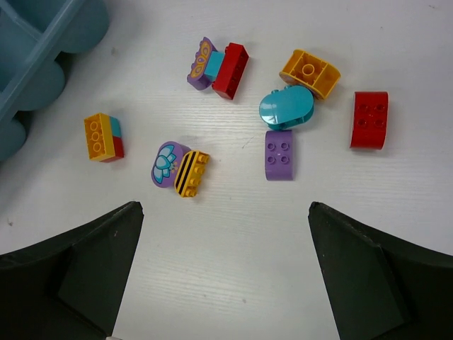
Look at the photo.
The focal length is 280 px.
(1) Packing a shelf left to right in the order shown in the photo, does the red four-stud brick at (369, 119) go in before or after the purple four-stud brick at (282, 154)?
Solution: after
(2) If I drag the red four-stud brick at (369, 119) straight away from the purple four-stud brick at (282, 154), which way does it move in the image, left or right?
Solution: right
